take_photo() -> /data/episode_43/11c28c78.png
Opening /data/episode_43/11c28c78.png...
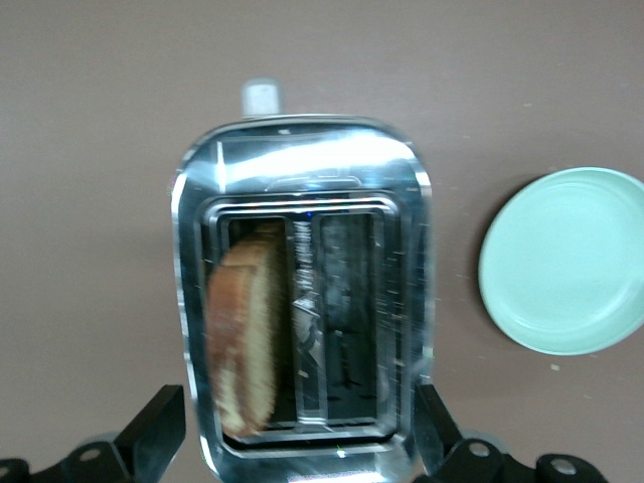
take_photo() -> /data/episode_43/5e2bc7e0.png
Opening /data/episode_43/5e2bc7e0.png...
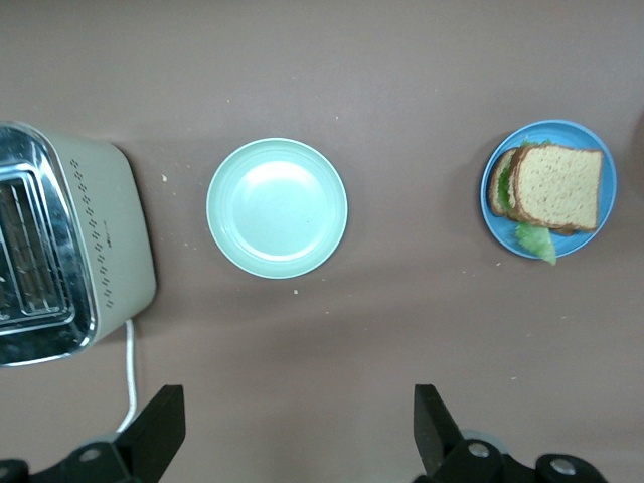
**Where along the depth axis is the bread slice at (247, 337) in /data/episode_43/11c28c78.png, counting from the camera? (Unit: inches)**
Approximately 7.6 inches.

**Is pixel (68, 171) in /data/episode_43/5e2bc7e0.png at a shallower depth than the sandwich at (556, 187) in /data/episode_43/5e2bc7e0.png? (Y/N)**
Y

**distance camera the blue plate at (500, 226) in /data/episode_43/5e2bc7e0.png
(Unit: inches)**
The blue plate at (500, 226) in /data/episode_43/5e2bc7e0.png sits about 22.7 inches away.

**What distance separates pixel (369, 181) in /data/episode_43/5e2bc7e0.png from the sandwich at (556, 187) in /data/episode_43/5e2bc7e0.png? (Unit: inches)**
Around 9.9 inches, point to point.

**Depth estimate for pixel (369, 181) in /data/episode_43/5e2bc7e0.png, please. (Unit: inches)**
Roughly 22.5 inches.

